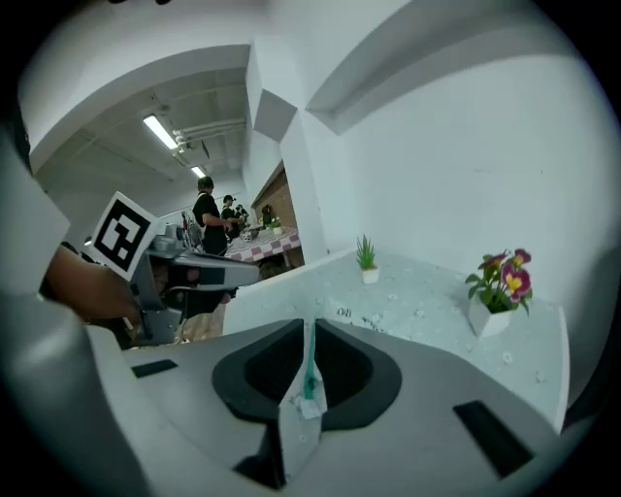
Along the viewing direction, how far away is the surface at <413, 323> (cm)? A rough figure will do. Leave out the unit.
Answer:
24
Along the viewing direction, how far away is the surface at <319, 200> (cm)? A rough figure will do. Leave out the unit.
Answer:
69
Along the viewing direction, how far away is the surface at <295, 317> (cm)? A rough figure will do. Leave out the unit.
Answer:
34
